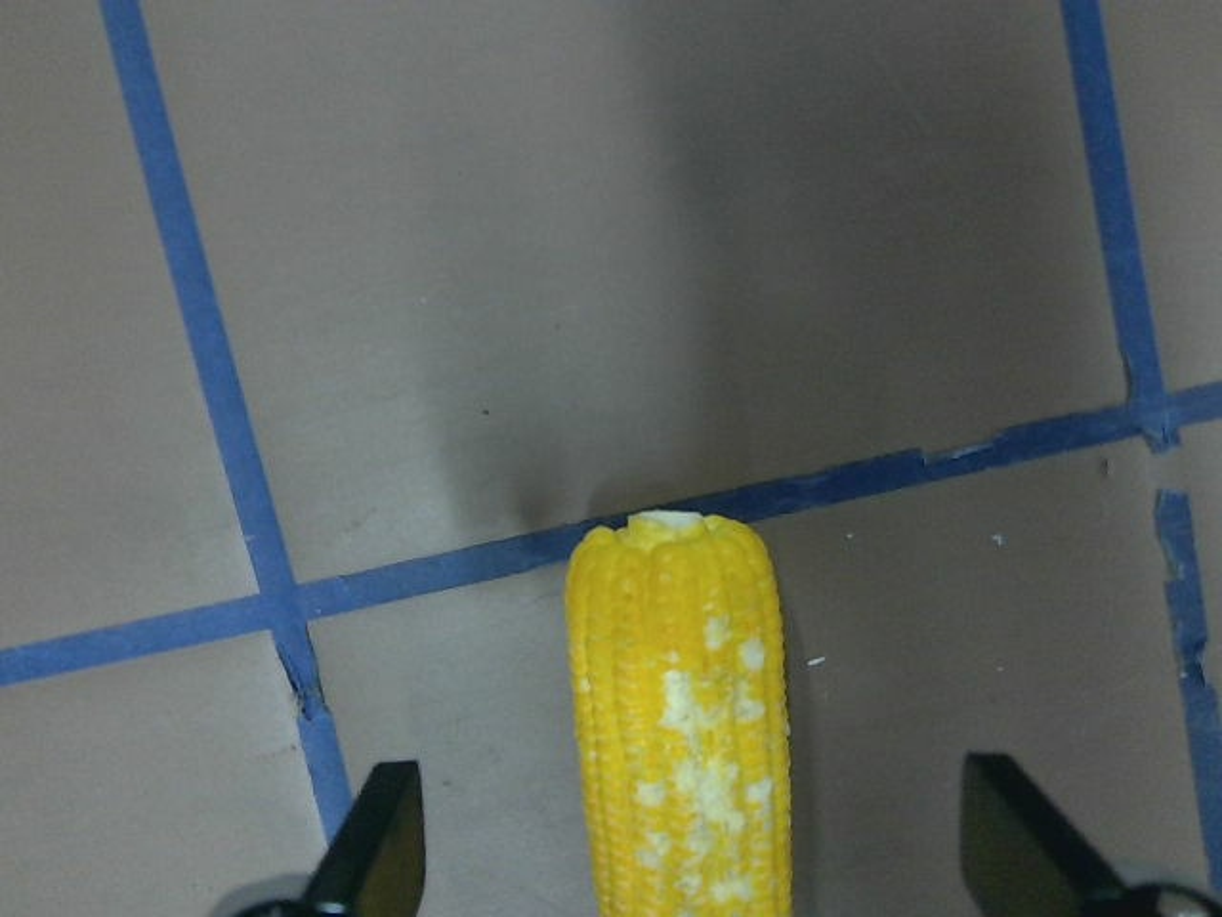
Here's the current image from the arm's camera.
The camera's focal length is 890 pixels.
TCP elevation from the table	3.1 inches
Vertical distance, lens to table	9.1 inches
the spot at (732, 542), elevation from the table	1.5 inches
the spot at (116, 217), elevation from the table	0.0 inches
